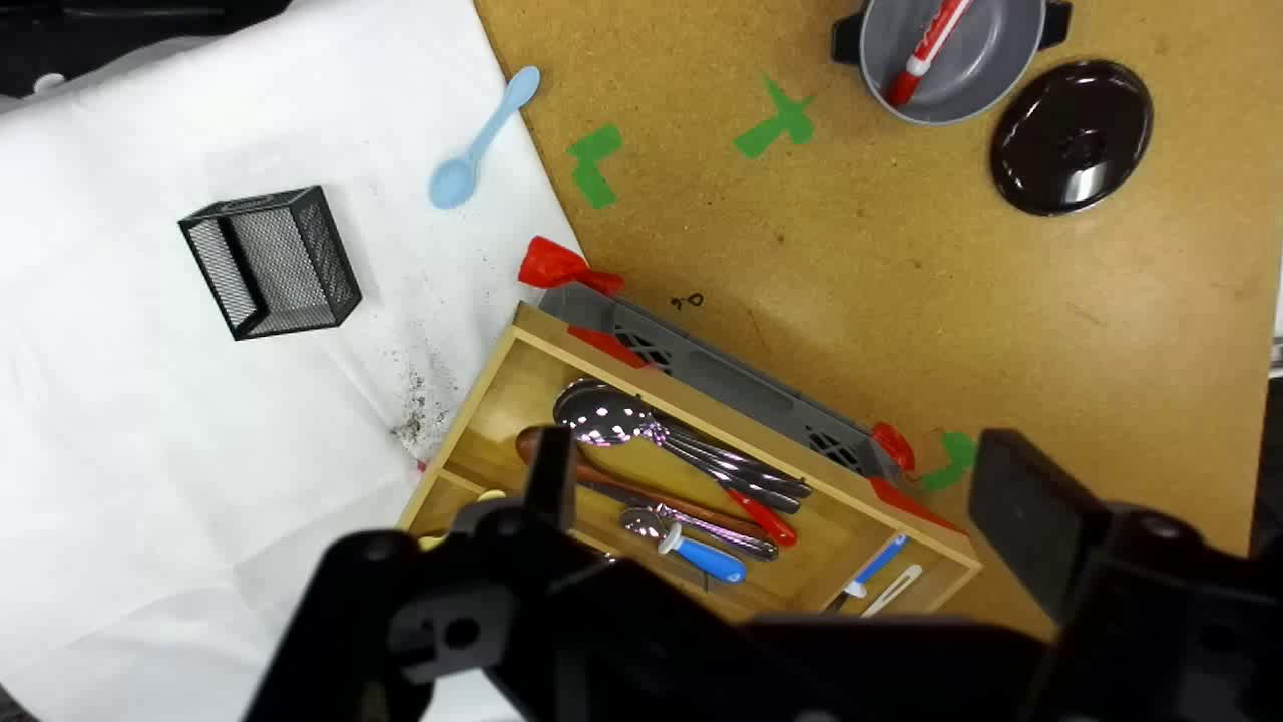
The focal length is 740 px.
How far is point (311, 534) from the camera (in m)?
0.836
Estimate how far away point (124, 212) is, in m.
0.663
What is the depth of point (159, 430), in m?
0.773
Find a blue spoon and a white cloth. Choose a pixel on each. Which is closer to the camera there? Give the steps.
Blue spoon: at (478, 145), depth ≈ 62.3 cm
White cloth: at (120, 402), depth ≈ 75.8 cm
Depths: 62.3 < 75.8
Closer to the camera: blue spoon
